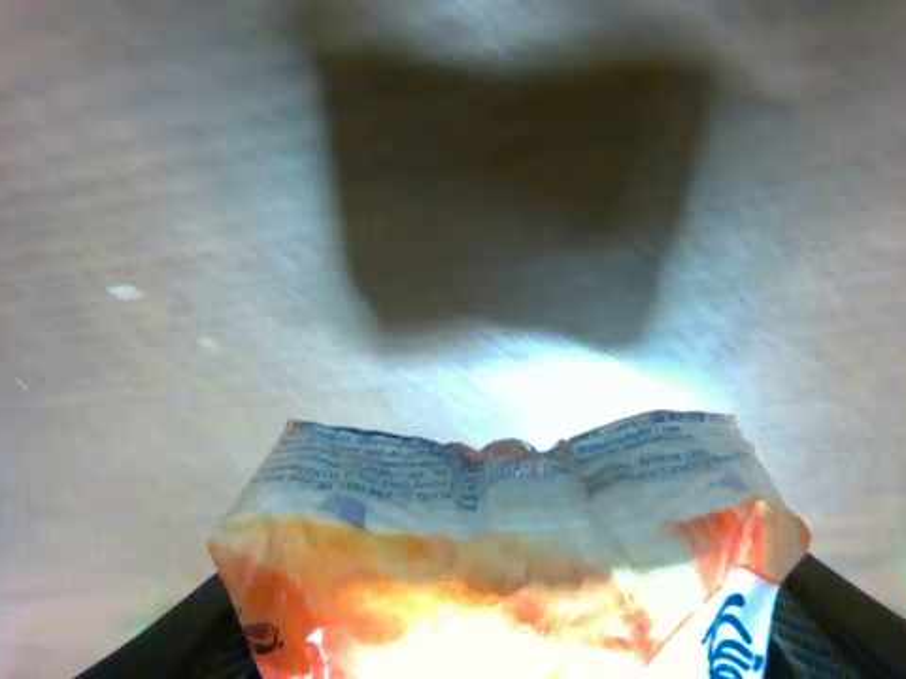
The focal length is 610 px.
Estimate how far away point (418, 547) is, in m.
0.064
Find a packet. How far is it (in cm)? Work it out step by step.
Location: (425, 557)
Edge pixels: (208, 545), (806, 545)
Size in pixels = 806 - 208 = 598 px
Real size ≈ 6.7 cm
Distance = focal length · real size / size in pixels = 610 · 6.7 / 598 = 6.8 cm
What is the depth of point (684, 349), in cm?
11.8
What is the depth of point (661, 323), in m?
0.113
